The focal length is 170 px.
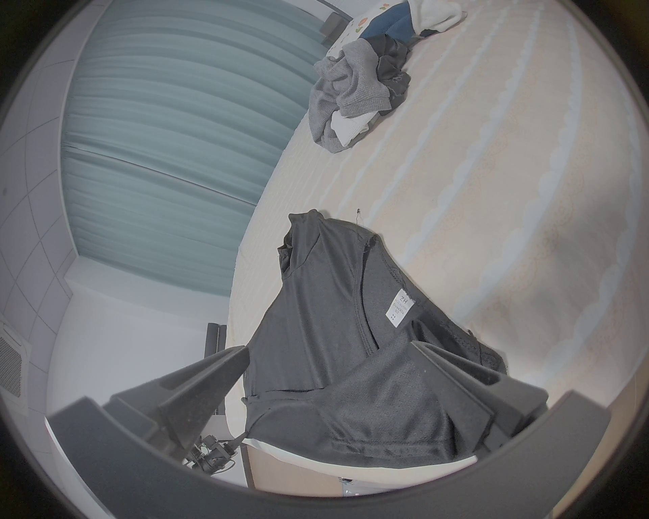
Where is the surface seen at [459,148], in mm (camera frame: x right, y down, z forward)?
(141, -116, 134)

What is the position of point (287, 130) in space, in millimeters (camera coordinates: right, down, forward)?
(-301, -1066, 1222)

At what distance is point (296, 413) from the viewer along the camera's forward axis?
0.219 m

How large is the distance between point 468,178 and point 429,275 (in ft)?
0.328

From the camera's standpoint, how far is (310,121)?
0.356 m

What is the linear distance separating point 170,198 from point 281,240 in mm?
1633

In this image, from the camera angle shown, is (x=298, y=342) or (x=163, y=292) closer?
(x=298, y=342)

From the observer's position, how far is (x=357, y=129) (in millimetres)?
265

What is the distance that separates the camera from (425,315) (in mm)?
134

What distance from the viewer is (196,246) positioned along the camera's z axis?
1.763 meters

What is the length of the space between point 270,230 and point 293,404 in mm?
572

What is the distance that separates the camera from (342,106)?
24.0 centimetres

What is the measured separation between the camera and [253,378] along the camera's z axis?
411 mm

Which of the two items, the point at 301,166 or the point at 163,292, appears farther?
the point at 163,292

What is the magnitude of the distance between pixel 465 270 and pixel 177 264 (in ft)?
8.594

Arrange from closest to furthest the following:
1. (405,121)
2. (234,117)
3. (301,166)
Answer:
(405,121) → (301,166) → (234,117)

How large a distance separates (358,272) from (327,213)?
0.501 feet

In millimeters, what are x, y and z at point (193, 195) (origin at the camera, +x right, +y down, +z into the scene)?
(-1225, -609, 1355)

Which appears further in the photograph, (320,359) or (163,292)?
(163,292)

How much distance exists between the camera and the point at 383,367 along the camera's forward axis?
14.2 centimetres

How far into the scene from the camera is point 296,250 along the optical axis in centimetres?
38.2

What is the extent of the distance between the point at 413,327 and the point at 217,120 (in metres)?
1.696

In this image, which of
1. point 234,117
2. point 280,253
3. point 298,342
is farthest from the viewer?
point 234,117
